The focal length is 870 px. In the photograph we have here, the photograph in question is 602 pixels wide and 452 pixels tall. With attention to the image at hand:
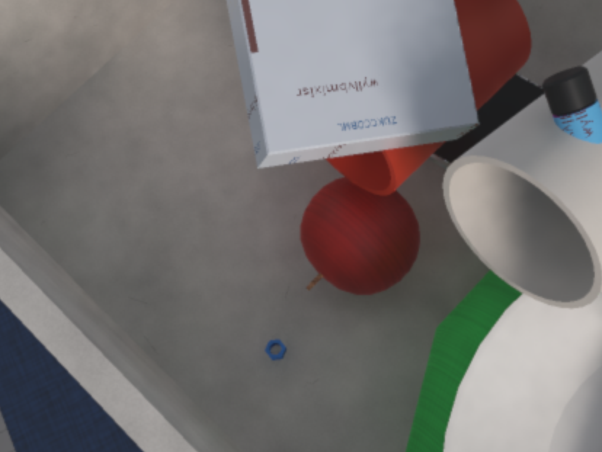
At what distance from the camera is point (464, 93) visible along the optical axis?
34.1cm

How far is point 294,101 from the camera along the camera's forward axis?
327mm

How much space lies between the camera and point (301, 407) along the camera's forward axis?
44.2cm

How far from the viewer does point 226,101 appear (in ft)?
1.668

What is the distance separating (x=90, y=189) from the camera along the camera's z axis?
1.638 ft

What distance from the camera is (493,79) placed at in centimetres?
39.0

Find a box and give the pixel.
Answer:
(349,57)
